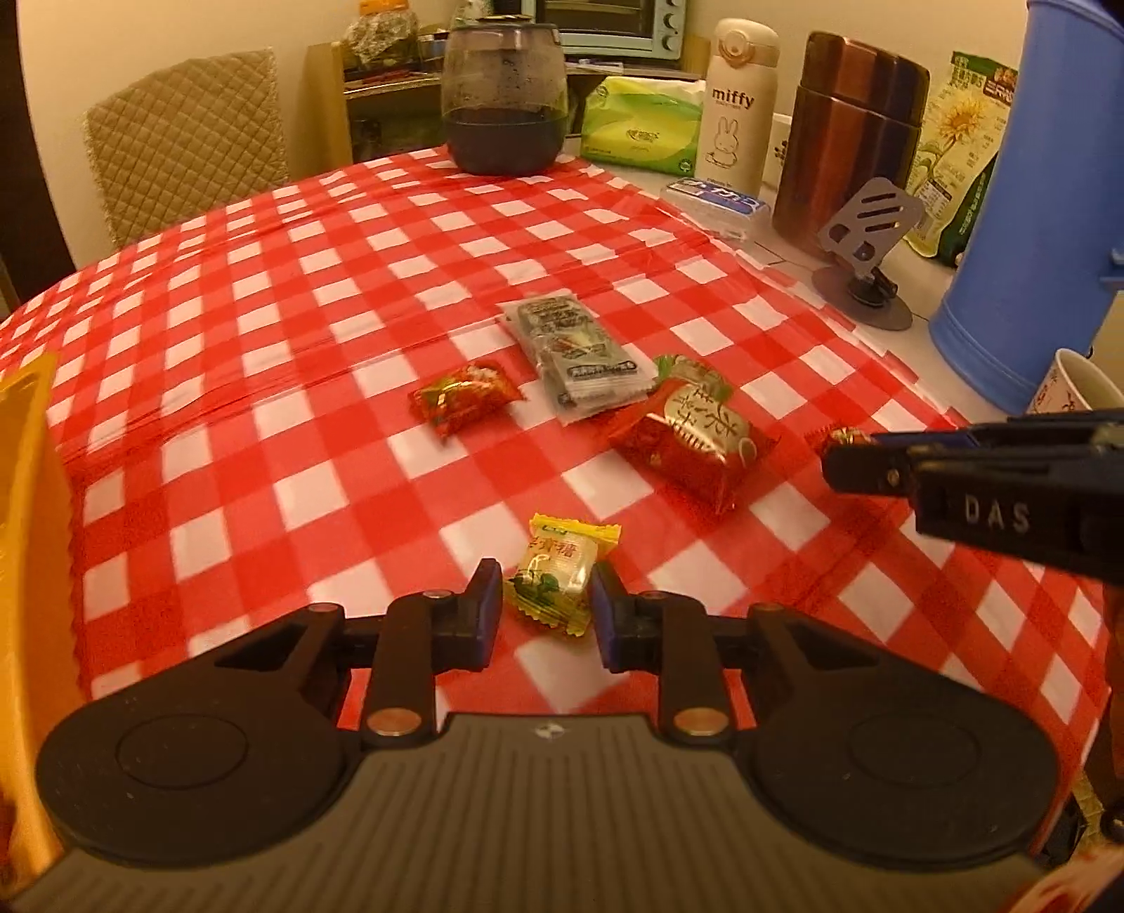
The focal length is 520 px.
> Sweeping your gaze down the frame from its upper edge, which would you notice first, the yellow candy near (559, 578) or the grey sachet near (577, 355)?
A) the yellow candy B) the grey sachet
B
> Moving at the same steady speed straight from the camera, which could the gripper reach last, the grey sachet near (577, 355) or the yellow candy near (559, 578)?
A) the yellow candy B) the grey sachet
B
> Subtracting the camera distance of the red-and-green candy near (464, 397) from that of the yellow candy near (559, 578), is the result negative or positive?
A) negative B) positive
A
